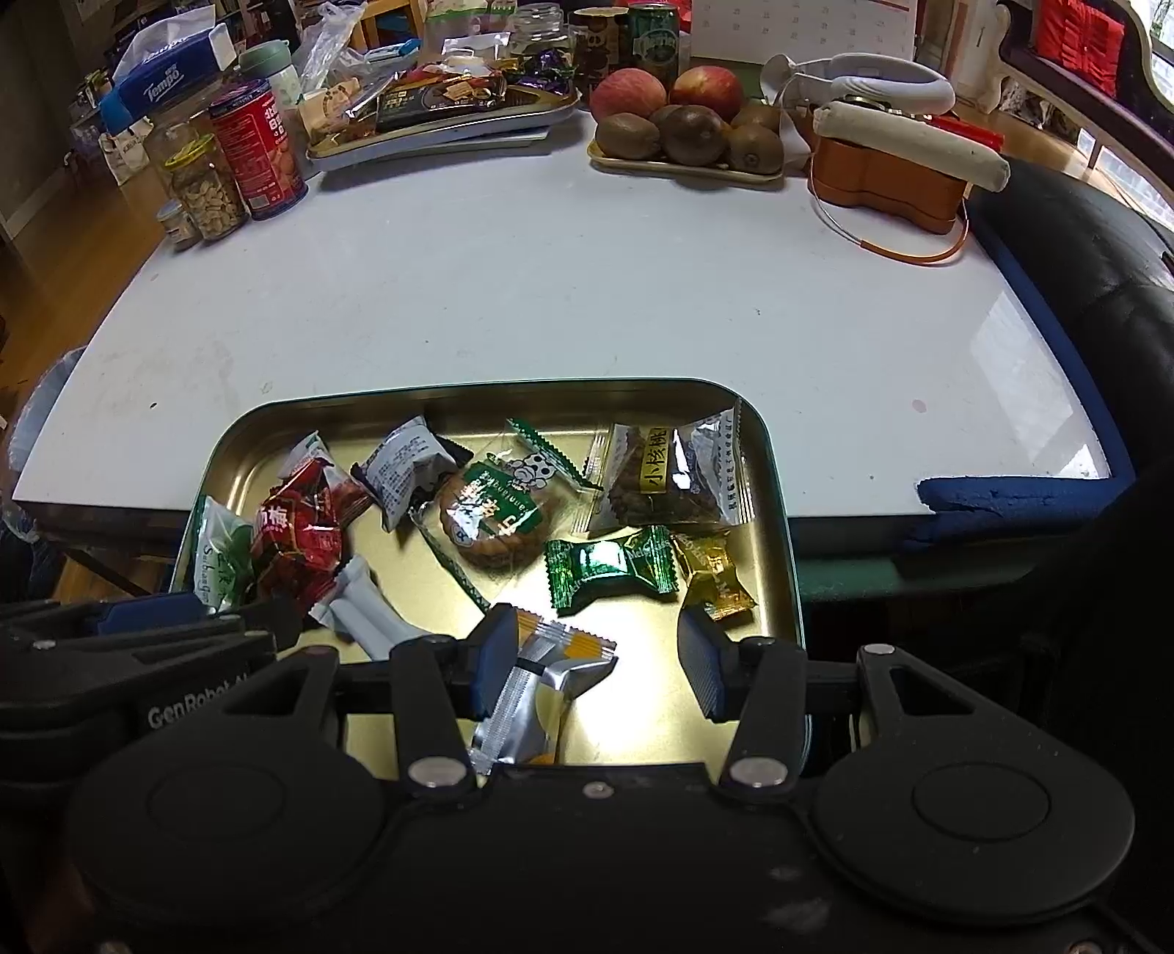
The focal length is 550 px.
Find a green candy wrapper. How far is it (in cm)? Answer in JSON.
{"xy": [601, 568], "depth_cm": 23.8}
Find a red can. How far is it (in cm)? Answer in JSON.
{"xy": [246, 120], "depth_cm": 37.4}
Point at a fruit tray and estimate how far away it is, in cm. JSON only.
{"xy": [605, 164], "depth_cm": 45.2}
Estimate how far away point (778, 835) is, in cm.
4.6
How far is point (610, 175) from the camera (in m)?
0.453
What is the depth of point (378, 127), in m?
0.442
